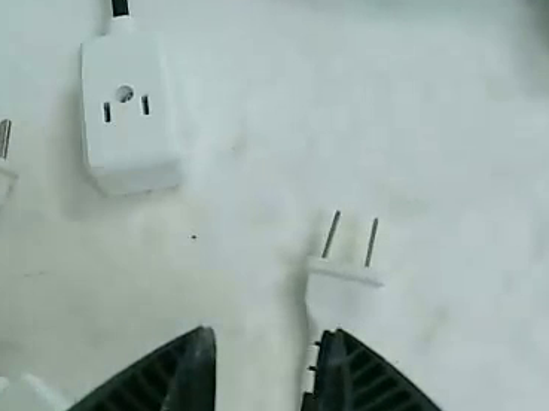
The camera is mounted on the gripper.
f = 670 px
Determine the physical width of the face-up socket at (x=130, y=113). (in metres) Something like 0.027 m.
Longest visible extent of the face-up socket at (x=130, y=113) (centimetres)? It measures roughly 5.3 cm.
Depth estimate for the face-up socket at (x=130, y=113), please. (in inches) It's about 8.1 in away.
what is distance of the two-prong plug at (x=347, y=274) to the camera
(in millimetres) About 201 mm.
